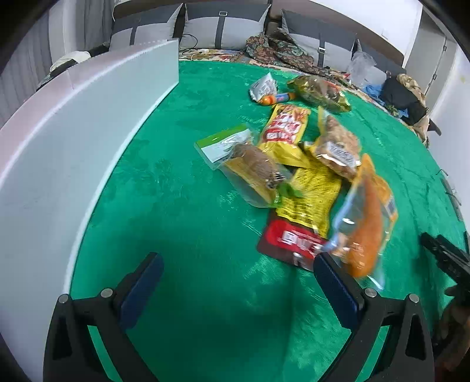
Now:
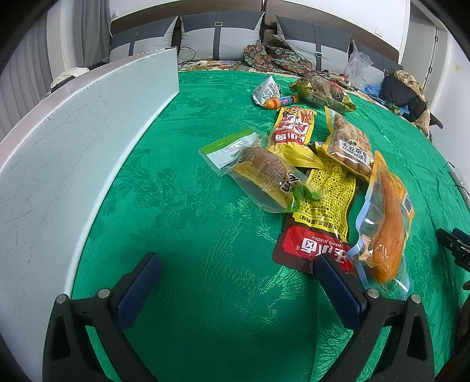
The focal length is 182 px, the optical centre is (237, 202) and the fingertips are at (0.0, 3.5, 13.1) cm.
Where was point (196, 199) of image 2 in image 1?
[190, 190]
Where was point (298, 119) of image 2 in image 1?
[291, 118]
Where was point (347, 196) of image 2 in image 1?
[330, 195]
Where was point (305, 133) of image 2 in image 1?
[296, 132]
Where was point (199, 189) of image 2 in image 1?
[193, 181]
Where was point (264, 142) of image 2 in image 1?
[256, 139]
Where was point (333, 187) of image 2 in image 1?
[317, 186]
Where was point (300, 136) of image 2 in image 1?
[291, 135]
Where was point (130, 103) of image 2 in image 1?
[131, 96]
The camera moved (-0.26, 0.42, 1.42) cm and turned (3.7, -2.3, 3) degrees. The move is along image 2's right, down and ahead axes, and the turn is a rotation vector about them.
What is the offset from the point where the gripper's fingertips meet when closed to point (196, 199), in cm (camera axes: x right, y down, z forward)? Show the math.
In image 1: (190, 190)
Lens distortion: small
Corrected for the turn = (190, 190) rotated by (-3.7, 2.3, -3) degrees = (198, 204)
Parallax in y = 204 − 199 = 5 px, too small to triangulate
Depth by eye ≈ 14.3 cm
Right of the camera = (x − centre x) × depth / focal length = (196 − 237) × 14.3 / 182 = -3.2 cm
Down from the camera = (y − centre y) × depth / focal length = (199 − 202) × 14.3 / 182 = -0.2 cm
Offset = (right, down, depth) − fingertips = (-3.2, -0.2, 14.3) − (0.0, 3.5, 13.1) = (-3.2, -3.7, 1.2) cm
Would the fingertips close on that exact spot? no
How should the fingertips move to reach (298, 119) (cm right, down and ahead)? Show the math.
In image 1: (291, 118)
Lens distortion: too large to triangulate
Depth by eye ≈ 19.9 cm
Right of the camera ≈ 7.6 cm
Down from the camera ≈ -10.3 cm
Offset = (right, down, depth) − fingertips = (7.6, -10.3, 19.9) − (0.0, 3.5, 13.1) = (7.6, -13.8, 6.8) cm
Would the fingertips close on that exact spot? no
